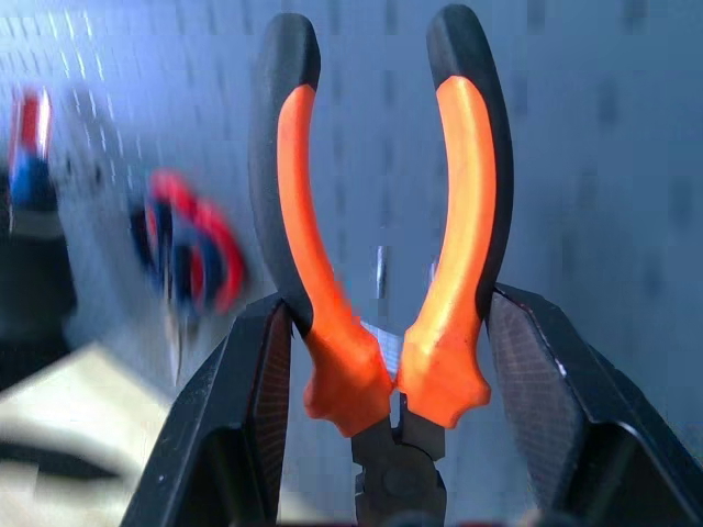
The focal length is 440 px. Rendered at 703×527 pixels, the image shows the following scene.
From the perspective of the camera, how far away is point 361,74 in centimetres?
16.3

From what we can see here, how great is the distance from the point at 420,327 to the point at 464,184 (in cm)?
3.1

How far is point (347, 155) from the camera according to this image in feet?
0.592

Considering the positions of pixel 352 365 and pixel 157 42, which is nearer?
pixel 352 365

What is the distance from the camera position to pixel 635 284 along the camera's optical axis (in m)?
0.140

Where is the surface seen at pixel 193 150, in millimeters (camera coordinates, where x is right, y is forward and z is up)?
(-85, 242, 63)

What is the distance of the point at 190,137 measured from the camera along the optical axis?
0.782ft

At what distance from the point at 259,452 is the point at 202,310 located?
0.721 ft

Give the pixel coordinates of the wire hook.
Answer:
(378, 281)

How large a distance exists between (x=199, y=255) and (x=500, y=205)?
0.663 ft

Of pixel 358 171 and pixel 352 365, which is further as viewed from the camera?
pixel 358 171

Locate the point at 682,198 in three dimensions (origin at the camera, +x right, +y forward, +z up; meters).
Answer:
(0.098, 0.124, 0.019)

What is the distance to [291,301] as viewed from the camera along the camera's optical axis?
9.0cm

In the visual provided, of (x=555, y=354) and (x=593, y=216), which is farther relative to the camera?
(x=593, y=216)

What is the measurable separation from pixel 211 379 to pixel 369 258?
128mm

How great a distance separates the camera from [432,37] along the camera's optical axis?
0.308 feet

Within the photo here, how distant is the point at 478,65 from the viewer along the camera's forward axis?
0.088 metres

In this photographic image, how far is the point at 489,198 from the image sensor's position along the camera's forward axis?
0.290ft
